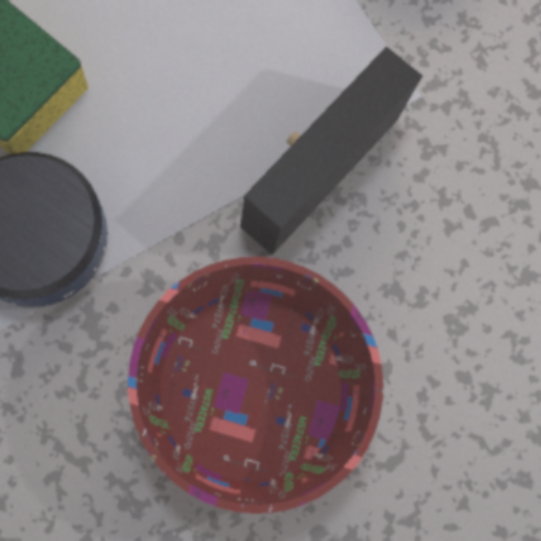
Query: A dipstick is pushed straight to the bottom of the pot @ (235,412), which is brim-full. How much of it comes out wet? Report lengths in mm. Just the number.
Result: 48
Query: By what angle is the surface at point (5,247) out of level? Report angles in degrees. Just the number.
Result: 0
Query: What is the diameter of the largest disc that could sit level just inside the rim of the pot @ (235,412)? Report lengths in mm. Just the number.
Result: 120
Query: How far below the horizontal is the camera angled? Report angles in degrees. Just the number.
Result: 77
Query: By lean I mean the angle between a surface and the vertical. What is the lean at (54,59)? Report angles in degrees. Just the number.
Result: 90
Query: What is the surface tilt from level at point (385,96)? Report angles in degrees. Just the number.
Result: 0
